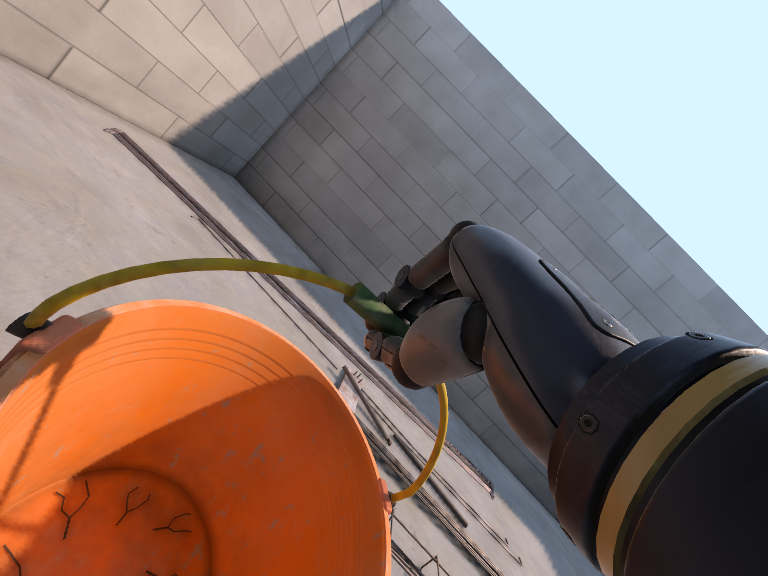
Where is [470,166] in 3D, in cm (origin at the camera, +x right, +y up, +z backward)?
(76.9, 108.1, -250.7)

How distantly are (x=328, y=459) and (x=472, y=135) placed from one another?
2796mm

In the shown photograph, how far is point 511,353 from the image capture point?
0.078 m

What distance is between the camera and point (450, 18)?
2448mm

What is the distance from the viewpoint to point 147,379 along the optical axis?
26.0 centimetres

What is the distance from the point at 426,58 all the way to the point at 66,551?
324.2 centimetres

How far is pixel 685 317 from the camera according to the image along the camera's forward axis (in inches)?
95.05

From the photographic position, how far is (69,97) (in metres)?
1.366

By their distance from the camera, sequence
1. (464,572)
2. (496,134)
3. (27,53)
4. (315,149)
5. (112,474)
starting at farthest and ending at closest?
(315,149)
(496,134)
(27,53)
(464,572)
(112,474)

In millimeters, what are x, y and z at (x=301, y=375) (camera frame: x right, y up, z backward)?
(-99, -105, -337)

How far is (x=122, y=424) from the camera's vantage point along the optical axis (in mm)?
269

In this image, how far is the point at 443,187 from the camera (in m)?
2.540

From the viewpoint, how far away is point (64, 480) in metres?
0.257

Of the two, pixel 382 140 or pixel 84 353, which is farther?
pixel 382 140

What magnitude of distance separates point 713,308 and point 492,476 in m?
2.351

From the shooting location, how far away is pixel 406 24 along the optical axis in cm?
248.6

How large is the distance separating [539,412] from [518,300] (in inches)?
1.25

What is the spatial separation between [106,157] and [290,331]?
1.094m

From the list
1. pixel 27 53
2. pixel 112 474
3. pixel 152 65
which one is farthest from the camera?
pixel 152 65

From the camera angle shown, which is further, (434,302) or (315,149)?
(315,149)

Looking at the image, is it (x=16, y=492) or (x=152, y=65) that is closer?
(x=16, y=492)

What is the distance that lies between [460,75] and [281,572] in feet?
10.359

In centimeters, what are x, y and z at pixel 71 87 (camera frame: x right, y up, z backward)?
(-156.4, 100.3, -141.1)
